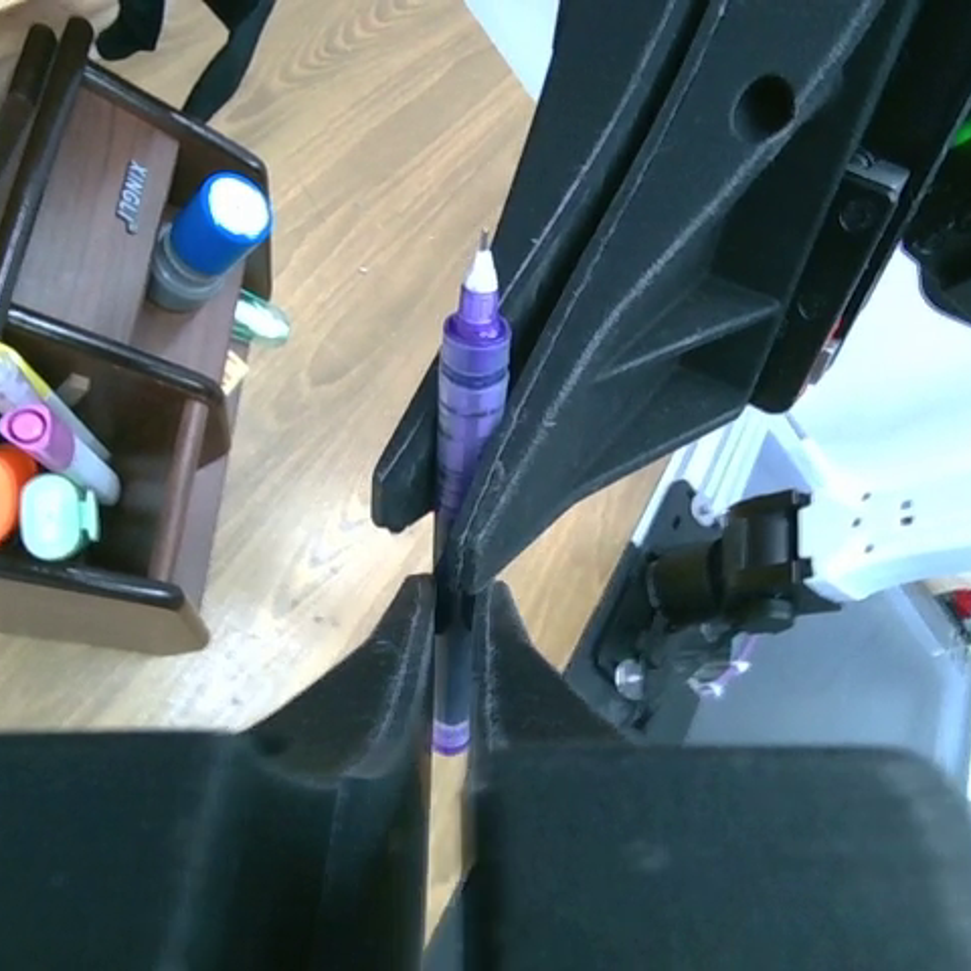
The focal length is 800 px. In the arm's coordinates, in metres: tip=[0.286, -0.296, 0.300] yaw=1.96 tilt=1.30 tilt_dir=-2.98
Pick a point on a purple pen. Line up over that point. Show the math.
Purple pen: at (476, 332)
Where the gripper would land: (80, 700)
Error right in the picture: about -0.031 m (as if seen from straight overhead; perspective puts the point's pixel right of the landing spot)
Error up in the picture: about 0.024 m
Picture right, in the arm's axes = (cos(yaw), sin(yaw)) = (cos(1.96), sin(1.96)) = (-0.379, 0.925)
Picture up, in the arm's axes = (-sin(yaw), cos(yaw)) = (-0.925, -0.379)
Move = error right * picture right + error up * picture up = -0.031 * (-0.379, 0.925) + 0.024 * (-0.925, -0.379) = (-0.010, -0.038) m
New position = tip + move = (0.286, -0.296) + (-0.010, -0.038) = (0.276, -0.334) m
Distance to move = sqrt((-0.010)^2 + (-0.038)^2) = 0.039 m
Lined up before the move (within 0.02 m)? 0.039 >= 0.02, so no
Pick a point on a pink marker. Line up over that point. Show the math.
Pink marker: at (31, 429)
Where the gripper would land: (80, 700)
Error right in the picture: about -0.063 m
Error up in the picture: about 0.050 m
Picture right, in the arm's axes = (cos(yaw), sin(yaw)) = (cos(1.96), sin(1.96)) = (-0.379, 0.925)
Picture up, in the arm's axes = (-sin(yaw), cos(yaw)) = (-0.925, -0.379)
Move = error right * picture right + error up * picture up = -0.063 * (-0.379, 0.925) + 0.050 * (-0.925, -0.379) = (-0.022, -0.077) m
New position = tip + move = (0.286, -0.296) + (-0.022, -0.077) = (0.264, -0.373) m
Distance to move = sqrt((-0.022)^2 + (-0.077)^2) = 0.080 m
Lined up before the move (within 0.02 m)? 0.080 >= 0.02, so no
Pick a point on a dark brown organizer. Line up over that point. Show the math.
Dark brown organizer: at (45, 253)
Where the gripper would land: (80, 700)
Error right in the picture: about -0.065 m
Error up in the picture: about 0.129 m
Picture right, in the arm's axes = (cos(yaw), sin(yaw)) = (cos(1.96), sin(1.96)) = (-0.379, 0.925)
Picture up, in the arm's axes = (-sin(yaw), cos(yaw)) = (-0.925, -0.379)
Move = error right * picture right + error up * picture up = -0.065 * (-0.379, 0.925) + 0.129 * (-0.925, -0.379) = (-0.095, -0.109) m
New position = tip + move = (0.286, -0.296) + (-0.095, -0.109) = (0.191, -0.405) m
Distance to move = sqrt((-0.095)^2 + (-0.109)^2) = 0.145 m
Lined up before the move (within 0.02 m)? 0.145 >= 0.02, so no
